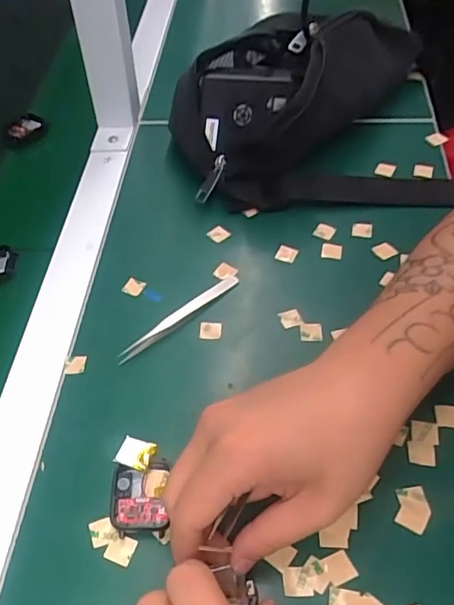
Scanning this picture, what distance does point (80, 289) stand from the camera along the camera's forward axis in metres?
0.617

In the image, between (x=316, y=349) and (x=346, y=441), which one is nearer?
(x=346, y=441)

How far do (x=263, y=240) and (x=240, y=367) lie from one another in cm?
13.1

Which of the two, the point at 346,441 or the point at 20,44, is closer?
the point at 346,441

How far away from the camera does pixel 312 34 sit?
19.98 inches

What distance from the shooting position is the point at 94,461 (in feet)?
1.020

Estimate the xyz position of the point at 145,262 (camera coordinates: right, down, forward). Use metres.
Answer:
(-0.068, -0.030, 0.431)

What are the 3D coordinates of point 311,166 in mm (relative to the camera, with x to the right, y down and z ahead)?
(73, -117, 499)

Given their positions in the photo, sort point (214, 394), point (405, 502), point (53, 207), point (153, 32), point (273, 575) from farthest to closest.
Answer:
1. point (153, 32)
2. point (53, 207)
3. point (214, 394)
4. point (405, 502)
5. point (273, 575)

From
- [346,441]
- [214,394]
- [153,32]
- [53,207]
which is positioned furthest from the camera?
[153,32]

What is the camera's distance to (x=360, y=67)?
0.540 meters

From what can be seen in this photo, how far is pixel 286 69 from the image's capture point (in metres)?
0.500

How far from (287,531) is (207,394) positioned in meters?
0.123

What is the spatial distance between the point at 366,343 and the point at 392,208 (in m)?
0.233

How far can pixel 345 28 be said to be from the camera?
20.92 inches

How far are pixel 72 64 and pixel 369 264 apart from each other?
35.2 centimetres

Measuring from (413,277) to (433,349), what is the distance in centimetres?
6.0

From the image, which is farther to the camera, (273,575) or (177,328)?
(177,328)

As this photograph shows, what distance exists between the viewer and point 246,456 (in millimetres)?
225

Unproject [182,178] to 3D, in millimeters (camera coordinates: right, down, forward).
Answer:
(-43, -110, 497)

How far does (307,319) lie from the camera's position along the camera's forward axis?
0.397 meters

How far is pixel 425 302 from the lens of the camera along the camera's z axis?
0.303 m
